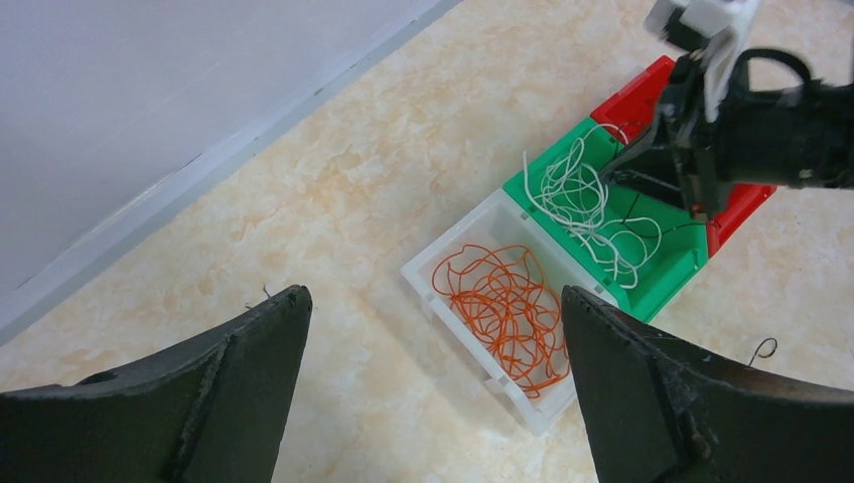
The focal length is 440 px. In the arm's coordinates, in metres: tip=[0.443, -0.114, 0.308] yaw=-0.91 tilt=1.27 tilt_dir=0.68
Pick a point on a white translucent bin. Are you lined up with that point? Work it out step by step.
White translucent bin: at (496, 226)
Where the gripper would land if lowered vertically: (452, 378)
Offset right in the picture ≈ 0.046 m
Offset up in the picture ≈ 0.131 m
Picture right, in the arm's axes = (cos(yaw), sin(yaw)) = (cos(-0.91), sin(-0.91)) = (0.614, -0.790)
Picture up, in the arm's axes = (-sin(yaw), cos(yaw)) = (0.790, 0.614)
Move = offset right × picture right + offset up × picture up = 0.046 × (0.614, -0.790) + 0.131 × (0.790, 0.614) = (0.132, 0.044) m
Target = tip + move = (0.443, -0.114) + (0.132, 0.044) = (0.575, -0.070) m
Length of the move = √(0.132² + 0.044²) = 0.139 m
Lined up (within 0.02 m)? 0.139 ≥ 0.02, so no
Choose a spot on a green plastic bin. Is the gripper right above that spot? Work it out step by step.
Green plastic bin: at (680, 259)
Where the gripper would land if lowered vertically: (452, 378)
Offset right in the picture ≈ 0.218 m
Offset up in the picture ≈ 0.103 m
Picture right, in the arm's axes = (cos(yaw), sin(yaw)) = (cos(-0.91), sin(-0.91)) = (0.614, -0.790)
Picture up, in the arm's axes = (-sin(yaw), cos(yaw)) = (0.790, 0.614)
Move = offset right × picture right + offset up × picture up = 0.218 × (0.614, -0.790) + 0.103 × (0.790, 0.614) = (0.215, -0.109) m
Target = tip + move = (0.443, -0.114) + (0.215, -0.109) = (0.658, -0.223) m
Length of the move = √(0.215² + (-0.109)²) = 0.241 m
Lined up (within 0.02 m)? 0.241 ≥ 0.02, so no
